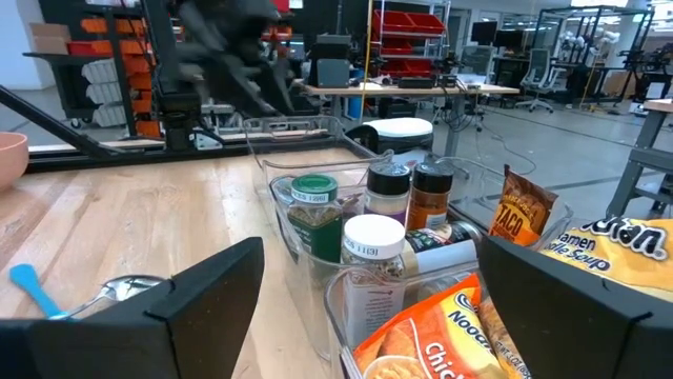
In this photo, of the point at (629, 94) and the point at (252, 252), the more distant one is the point at (629, 94).
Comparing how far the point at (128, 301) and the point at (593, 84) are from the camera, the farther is the point at (593, 84).
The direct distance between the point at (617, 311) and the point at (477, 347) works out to 14.6 centimeters.
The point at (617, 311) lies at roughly 6.0 centimeters from the camera.
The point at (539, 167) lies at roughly 328.3 centimeters from the camera.
